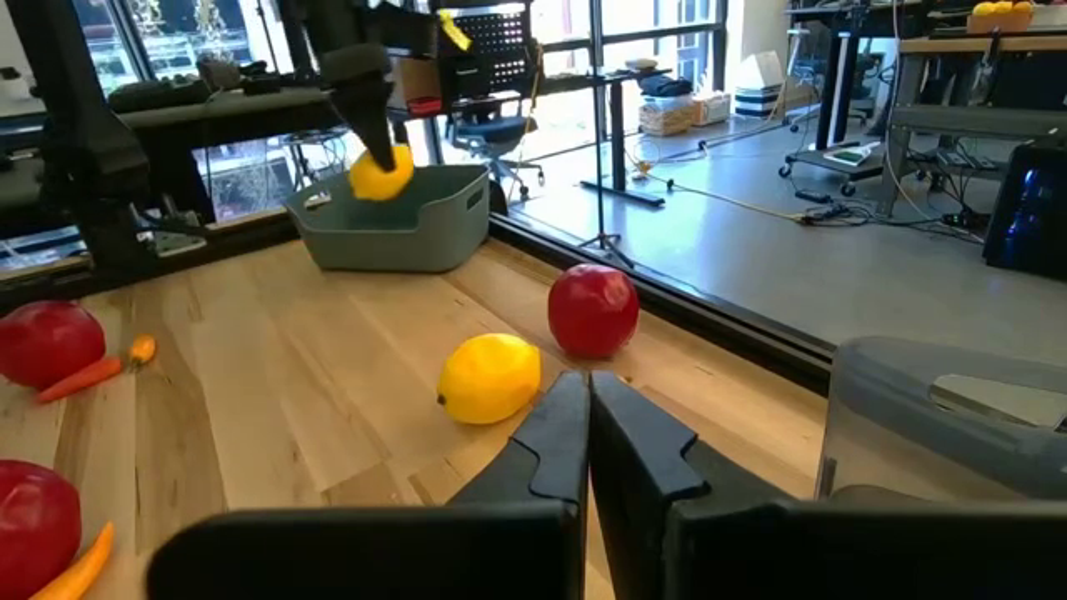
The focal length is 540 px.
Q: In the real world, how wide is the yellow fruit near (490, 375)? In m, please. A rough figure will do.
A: Somewhere near 0.06 m.
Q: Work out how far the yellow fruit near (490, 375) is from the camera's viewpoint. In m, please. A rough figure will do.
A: About 0.32 m from the camera.
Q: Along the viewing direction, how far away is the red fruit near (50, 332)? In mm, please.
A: About 407 mm from the camera.
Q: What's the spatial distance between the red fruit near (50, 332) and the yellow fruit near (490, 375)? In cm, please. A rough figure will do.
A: Around 36 cm.
